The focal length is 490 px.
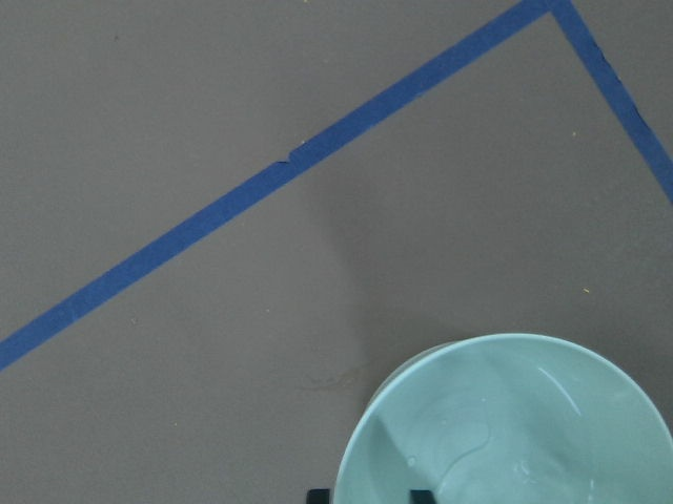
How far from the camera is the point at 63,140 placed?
0.202 m

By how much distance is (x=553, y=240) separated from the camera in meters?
0.210

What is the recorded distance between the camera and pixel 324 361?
20.9cm

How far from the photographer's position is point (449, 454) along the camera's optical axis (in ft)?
0.656

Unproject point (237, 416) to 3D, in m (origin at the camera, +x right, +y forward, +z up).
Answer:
(-0.042, 0.208, -0.069)

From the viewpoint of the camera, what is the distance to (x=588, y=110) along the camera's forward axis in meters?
0.209

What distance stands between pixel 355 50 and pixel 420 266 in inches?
3.73

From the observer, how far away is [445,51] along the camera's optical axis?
0.206 meters

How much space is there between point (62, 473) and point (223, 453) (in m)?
0.069

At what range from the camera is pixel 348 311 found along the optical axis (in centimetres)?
20.8

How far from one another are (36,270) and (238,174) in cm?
9.3

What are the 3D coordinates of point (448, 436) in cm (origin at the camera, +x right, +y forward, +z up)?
(4.6, 19.9, -7.5)

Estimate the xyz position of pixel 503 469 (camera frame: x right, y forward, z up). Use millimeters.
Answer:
(69, 201, -89)

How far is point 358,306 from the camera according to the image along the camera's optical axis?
0.208 m

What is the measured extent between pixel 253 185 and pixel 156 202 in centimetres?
4.1

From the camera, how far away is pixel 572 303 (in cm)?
21.2

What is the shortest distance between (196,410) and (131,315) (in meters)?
0.048

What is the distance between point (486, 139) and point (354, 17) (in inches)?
2.97
